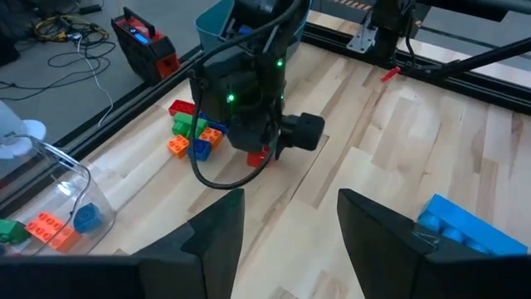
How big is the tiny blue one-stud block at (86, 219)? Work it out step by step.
Physical size ≈ 3.8 cm
Edge pixels: (80, 207), (92, 230)
Size in pixels = sqrt((92 - 80)^2 + (230 - 207)^2) = 26 px
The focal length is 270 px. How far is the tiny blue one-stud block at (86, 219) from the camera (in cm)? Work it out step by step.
Distance from the camera = focal length * physical size / size in pixels = 270 * 3.8 / 26 = 39.5 cm
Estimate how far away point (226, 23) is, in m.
0.332
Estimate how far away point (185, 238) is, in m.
0.065
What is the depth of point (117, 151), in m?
0.495
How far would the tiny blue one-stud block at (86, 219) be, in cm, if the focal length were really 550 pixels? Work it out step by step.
Distance from the camera = focal length * physical size / size in pixels = 550 * 3.8 / 26 = 80.4 cm
